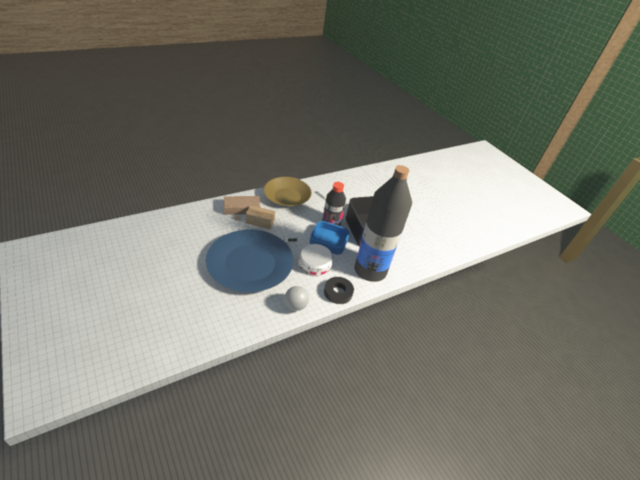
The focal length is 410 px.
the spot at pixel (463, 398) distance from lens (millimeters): 1654
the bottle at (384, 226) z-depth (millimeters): 918
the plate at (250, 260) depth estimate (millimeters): 1038
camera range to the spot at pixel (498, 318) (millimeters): 1984
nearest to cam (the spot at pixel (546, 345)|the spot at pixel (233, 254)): spot at pixel (233, 254)
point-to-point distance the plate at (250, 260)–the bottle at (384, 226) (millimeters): 350
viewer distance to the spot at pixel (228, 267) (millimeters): 1011
